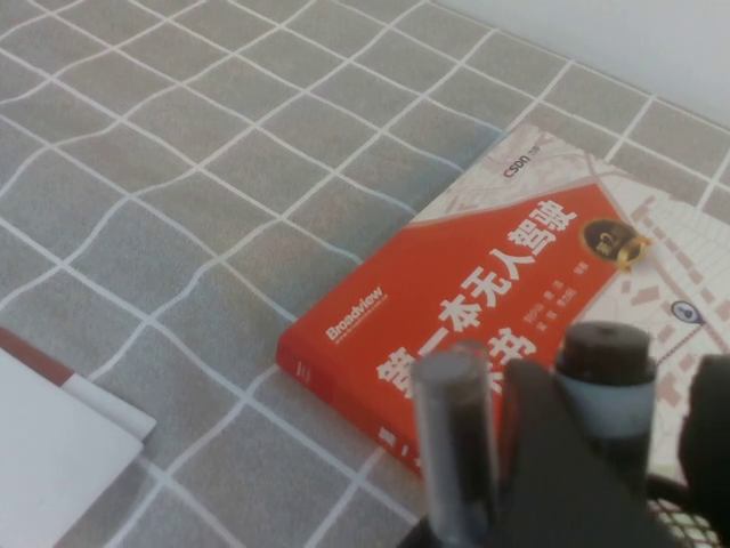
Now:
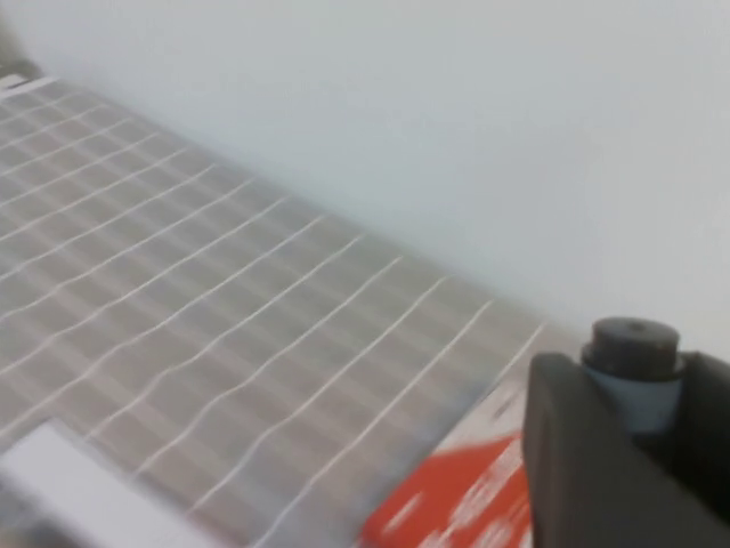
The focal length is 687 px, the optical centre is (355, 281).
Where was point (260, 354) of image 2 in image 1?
[141, 86]
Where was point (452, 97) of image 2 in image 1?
out of view
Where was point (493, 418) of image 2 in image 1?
[504, 175]
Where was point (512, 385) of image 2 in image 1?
[537, 131]
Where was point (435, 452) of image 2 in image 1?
[414, 224]
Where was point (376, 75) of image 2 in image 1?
out of view
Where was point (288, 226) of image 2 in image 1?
out of view
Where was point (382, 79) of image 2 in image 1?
out of view
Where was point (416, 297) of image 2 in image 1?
[391, 20]
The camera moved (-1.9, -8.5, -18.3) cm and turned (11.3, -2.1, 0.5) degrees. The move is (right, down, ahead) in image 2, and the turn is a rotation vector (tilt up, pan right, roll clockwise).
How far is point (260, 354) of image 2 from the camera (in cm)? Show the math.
In image 1: (141, 86)
Lens distortion: small
With the camera's turn undone = (141, 86) rotated by (-11.3, 2.1, -0.5) degrees = (174, 229)
Disparity in y = 229 − 354 = -125 px
Pixels from centre = 229 − 281 = -52 px
Depth = (focal length × move down − pixels from centre × move ahead) ÷ disparity = (687 × (-8.5) − (-52) × (-18.3)) ÷ (-125) = (-5839.5 − 951.6) ÷ (-125) = -6791.1 ÷ (-125) = 54.3 cm
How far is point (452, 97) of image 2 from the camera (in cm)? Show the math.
In image 1: out of view, so can't triangulate
Estimated depth ≈ 52.9 cm
